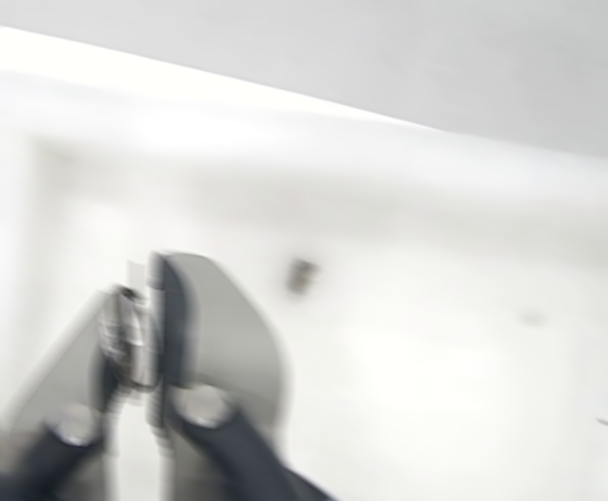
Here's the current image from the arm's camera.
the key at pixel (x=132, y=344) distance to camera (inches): 4
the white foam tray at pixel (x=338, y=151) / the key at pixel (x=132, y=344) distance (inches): 4
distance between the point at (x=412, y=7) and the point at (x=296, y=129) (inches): 34
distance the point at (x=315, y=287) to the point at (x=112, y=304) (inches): 4
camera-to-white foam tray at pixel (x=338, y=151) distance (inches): 7
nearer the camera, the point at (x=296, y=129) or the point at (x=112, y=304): point at (x=112, y=304)
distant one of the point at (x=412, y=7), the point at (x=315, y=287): point at (x=412, y=7)
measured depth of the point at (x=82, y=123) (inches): 6
